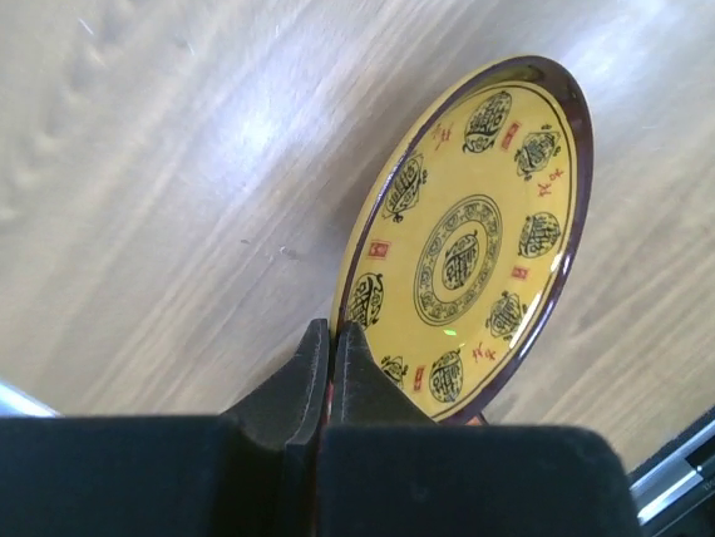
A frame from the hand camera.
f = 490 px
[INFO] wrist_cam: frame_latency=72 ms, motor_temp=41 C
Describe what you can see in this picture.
A dark two-fingered gripper reaches in from the bottom of the view and holds a yellow plate with a dark brown rim by its edge. The plate is decorated with black ornamental designs and small red markings. Behind it is a pale wood-grain surface with bright reflections.
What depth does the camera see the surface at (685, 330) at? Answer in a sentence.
By my estimate, the surface at (685, 330) is 11.0 inches from the camera.
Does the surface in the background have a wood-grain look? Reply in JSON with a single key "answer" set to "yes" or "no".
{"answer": "yes"}
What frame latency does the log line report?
72 ms
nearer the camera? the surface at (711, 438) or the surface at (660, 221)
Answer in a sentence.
Of the surface at (711, 438) and the surface at (660, 221), the lower depth value goes to the surface at (660, 221).
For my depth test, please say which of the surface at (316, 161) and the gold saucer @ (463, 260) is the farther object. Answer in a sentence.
Between the surface at (316, 161) and the gold saucer @ (463, 260), the one lying at greater depth is the surface at (316, 161).
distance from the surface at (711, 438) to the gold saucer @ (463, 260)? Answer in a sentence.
The 3D distance between the surface at (711, 438) and the gold saucer @ (463, 260) comes to 9.5 inches.
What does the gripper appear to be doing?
Holding a plate by its rim
